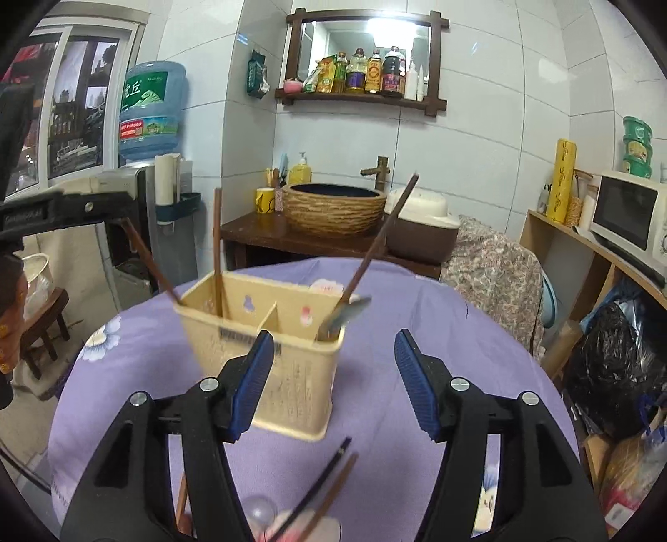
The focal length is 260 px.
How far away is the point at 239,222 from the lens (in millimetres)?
950

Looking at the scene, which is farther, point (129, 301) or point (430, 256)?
point (129, 301)

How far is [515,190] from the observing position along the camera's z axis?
3.084 feet

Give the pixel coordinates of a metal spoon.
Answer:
(348,317)

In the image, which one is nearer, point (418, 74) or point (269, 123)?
point (418, 74)

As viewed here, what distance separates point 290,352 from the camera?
0.173 m

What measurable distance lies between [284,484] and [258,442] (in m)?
0.057

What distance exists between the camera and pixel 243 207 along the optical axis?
40.65 inches

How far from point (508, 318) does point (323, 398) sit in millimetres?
756

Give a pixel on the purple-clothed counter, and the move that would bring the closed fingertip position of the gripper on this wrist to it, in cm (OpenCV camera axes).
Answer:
[437, 333], offset (18.0, 7.6, 28.3)

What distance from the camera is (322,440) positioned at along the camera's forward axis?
0.235 metres

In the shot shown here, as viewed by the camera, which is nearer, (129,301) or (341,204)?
(341,204)

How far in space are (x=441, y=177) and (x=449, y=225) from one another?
506 mm

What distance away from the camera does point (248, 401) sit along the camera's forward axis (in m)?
0.074

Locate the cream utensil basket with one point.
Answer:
[300,382]

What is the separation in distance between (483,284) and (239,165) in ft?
3.225

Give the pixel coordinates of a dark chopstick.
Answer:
(216,250)

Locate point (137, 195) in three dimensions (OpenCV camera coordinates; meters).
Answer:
(-0.644, -0.241, 0.631)

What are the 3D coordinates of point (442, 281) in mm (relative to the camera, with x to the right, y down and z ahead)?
(325, 36, 725)

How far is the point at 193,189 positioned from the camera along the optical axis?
0.892m

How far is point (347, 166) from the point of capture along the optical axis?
1110 millimetres
